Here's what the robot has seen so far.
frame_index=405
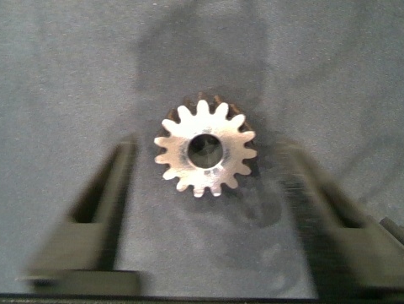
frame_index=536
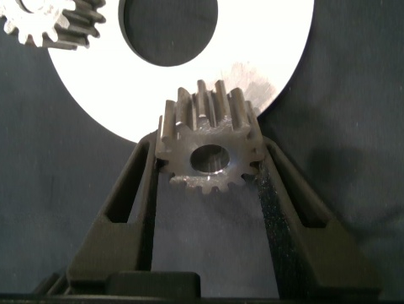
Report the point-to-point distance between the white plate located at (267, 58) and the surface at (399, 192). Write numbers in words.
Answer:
eleven centimetres
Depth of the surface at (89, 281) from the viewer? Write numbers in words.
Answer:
six centimetres
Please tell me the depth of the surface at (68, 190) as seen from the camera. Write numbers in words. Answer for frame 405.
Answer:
fifteen centimetres
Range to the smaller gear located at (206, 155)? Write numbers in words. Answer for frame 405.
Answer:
twelve centimetres
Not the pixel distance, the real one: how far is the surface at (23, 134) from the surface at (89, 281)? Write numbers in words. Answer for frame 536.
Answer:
fifteen centimetres
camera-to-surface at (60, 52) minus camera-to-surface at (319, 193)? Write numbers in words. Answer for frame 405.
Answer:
three centimetres
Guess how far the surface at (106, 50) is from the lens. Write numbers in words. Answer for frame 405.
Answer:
twelve centimetres
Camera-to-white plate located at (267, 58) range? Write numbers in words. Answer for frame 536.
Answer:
fourteen centimetres
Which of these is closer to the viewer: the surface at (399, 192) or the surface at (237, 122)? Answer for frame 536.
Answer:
the surface at (237, 122)
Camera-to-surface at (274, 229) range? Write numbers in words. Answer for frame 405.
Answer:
sixteen centimetres
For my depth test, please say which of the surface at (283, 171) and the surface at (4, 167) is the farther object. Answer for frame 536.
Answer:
the surface at (4, 167)
